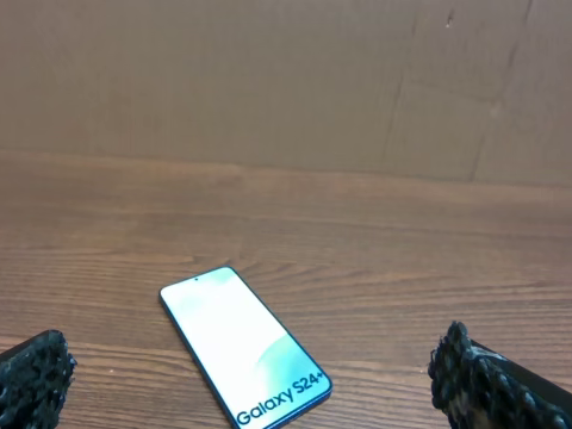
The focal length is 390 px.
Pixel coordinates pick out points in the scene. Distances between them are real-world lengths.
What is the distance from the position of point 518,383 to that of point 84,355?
297 millimetres

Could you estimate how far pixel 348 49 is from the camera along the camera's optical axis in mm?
545

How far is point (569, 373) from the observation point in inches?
12.45

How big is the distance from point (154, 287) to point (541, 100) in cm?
59.4

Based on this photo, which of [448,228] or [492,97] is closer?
[448,228]

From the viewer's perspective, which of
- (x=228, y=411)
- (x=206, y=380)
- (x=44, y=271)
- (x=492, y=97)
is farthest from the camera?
(x=492, y=97)

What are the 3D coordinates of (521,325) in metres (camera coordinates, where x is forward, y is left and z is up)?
(0.358, -0.210, -0.100)

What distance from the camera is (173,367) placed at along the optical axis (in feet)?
0.926

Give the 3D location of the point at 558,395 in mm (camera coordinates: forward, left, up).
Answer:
(68, -46, -30)

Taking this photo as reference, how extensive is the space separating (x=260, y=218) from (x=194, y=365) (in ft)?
0.740

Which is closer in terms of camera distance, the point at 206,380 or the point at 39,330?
the point at 206,380

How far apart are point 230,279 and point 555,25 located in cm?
54.6

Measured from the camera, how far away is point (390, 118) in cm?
59.4

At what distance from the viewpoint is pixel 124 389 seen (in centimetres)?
26.3

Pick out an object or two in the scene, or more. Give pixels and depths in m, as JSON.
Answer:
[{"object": "brown cardboard wall", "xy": [259, 82], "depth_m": 0.564}]

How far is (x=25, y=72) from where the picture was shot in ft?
1.791

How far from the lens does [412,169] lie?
2.084ft

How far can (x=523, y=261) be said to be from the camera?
0.449 m
